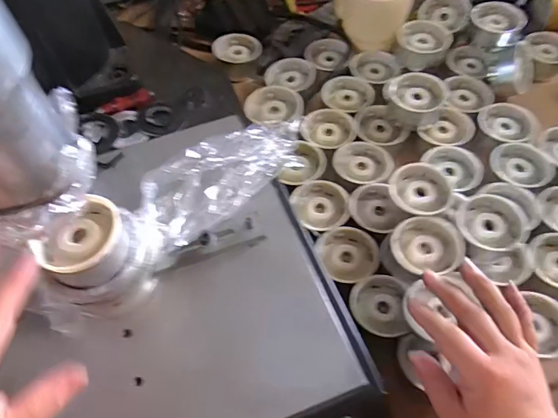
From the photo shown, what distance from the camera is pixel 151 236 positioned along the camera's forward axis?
0.369 m

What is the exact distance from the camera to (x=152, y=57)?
0.578 metres

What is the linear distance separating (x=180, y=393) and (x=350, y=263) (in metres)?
0.225

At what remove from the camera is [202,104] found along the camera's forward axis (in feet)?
1.762

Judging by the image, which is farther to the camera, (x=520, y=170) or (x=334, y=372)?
(x=520, y=170)

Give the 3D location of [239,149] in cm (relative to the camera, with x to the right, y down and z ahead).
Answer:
(-4.2, -6.2, 45.5)

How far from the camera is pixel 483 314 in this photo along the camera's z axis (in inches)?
13.13

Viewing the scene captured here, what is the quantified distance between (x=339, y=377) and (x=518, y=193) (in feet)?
1.066

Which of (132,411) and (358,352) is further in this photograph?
(358,352)

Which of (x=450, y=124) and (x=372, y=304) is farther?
(x=450, y=124)

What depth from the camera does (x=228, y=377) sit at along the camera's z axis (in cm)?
35.0

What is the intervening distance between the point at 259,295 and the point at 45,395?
0.191 m

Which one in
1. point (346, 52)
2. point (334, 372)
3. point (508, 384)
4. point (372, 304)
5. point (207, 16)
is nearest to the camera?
point (508, 384)

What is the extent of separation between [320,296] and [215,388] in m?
0.124

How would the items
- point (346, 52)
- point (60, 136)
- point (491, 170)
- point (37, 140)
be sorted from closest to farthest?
1. point (37, 140)
2. point (60, 136)
3. point (491, 170)
4. point (346, 52)

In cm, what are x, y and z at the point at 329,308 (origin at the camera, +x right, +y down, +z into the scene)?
(4.6, 9.3, 38.2)

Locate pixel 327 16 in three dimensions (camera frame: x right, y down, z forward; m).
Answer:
(0.078, -0.308, 0.718)

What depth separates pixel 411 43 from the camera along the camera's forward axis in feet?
2.040

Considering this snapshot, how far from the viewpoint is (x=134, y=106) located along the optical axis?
522mm

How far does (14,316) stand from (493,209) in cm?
45.7

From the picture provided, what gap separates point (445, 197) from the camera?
470 millimetres

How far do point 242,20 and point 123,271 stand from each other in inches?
20.06

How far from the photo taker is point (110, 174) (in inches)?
18.19
